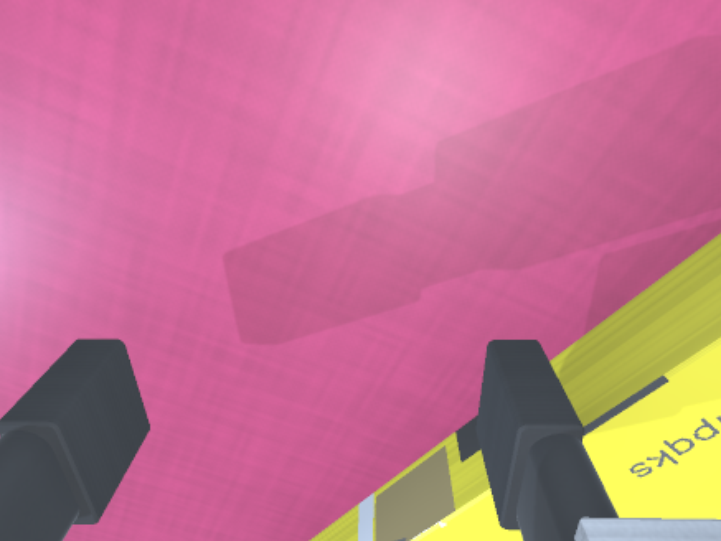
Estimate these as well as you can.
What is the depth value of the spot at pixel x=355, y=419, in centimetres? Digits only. 13.8
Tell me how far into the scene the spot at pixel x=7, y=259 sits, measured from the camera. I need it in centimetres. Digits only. 11.7
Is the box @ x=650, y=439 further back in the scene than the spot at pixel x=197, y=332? Nope
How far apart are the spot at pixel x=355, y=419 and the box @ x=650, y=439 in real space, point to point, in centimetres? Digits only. 7.4
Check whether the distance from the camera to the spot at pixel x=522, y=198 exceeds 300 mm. Nope
